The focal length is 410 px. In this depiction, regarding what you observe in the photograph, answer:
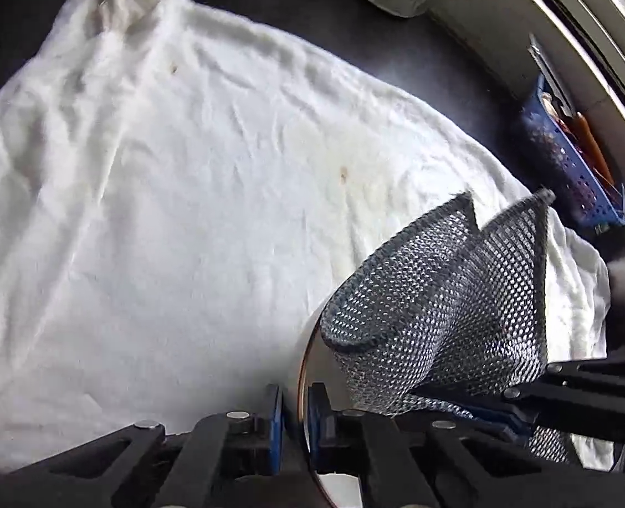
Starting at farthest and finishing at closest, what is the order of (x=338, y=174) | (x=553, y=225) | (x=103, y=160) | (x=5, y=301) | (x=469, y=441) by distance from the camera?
(x=553, y=225), (x=338, y=174), (x=103, y=160), (x=5, y=301), (x=469, y=441)

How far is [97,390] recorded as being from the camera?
152 millimetres

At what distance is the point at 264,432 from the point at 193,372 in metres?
0.089

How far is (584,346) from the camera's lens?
0.319 meters

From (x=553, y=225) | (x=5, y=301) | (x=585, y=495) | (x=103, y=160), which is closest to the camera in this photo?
(x=585, y=495)

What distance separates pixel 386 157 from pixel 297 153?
0.223 feet

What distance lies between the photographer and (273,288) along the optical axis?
0.206m

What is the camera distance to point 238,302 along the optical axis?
0.641 ft

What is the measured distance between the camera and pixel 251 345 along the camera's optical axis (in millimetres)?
191

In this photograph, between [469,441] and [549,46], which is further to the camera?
[549,46]

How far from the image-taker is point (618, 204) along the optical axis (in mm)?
372

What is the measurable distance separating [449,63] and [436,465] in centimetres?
39.5

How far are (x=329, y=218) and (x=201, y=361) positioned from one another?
0.108 m

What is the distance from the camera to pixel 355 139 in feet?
0.876

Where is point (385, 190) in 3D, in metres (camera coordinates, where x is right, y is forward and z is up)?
(0.047, 0.264, 0.042)

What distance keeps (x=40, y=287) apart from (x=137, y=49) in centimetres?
14.4

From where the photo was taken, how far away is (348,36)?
0.311m

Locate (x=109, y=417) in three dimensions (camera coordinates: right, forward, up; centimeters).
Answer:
(-8.6, 15.0, -6.8)

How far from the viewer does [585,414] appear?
14.0 cm

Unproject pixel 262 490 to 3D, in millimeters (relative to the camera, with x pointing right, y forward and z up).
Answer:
(-22, 164, -106)

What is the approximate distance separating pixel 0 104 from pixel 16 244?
0.082m

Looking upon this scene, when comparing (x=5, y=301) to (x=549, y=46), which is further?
(x=549, y=46)

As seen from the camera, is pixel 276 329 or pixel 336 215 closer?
pixel 276 329
